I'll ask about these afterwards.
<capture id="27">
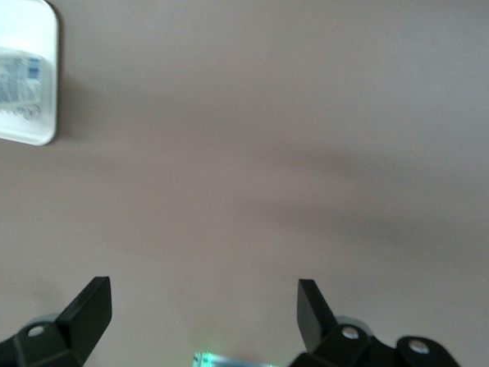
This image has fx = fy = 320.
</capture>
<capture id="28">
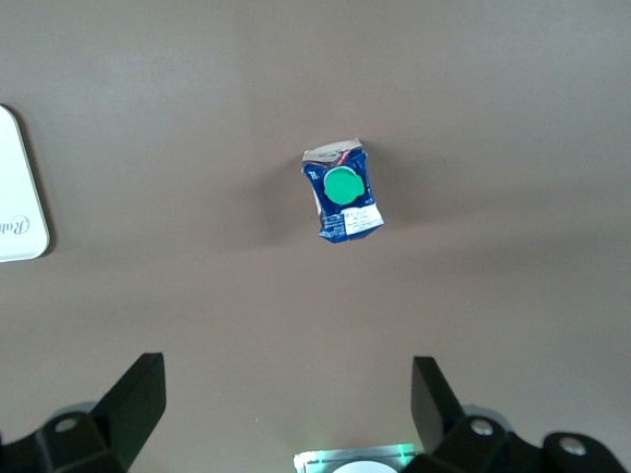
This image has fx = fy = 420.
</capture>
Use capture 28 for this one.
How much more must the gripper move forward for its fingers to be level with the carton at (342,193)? About 21.9 centimetres.
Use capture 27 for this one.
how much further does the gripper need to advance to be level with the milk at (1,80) About 27.4 centimetres.
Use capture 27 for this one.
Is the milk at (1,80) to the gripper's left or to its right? Left.
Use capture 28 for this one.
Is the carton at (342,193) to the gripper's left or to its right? Right.
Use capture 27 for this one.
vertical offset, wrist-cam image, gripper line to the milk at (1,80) Up 14.9 centimetres.
